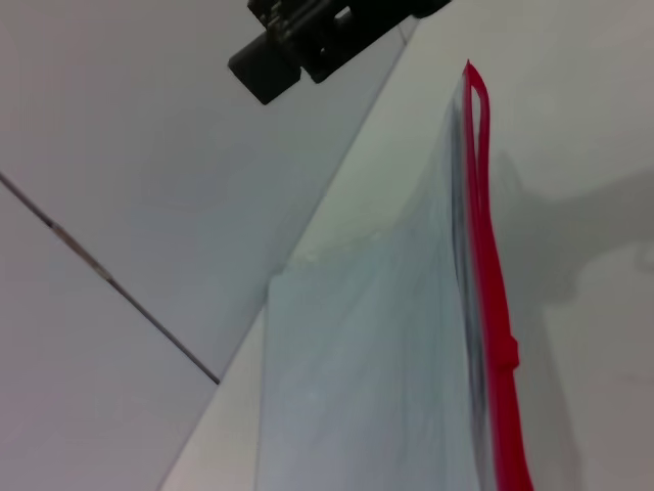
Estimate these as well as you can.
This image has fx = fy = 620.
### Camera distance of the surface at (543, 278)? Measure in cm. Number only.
36.9

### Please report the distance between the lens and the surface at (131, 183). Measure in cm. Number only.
38.0

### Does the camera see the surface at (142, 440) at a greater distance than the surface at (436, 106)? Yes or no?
No

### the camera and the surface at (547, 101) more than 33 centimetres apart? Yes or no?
Yes

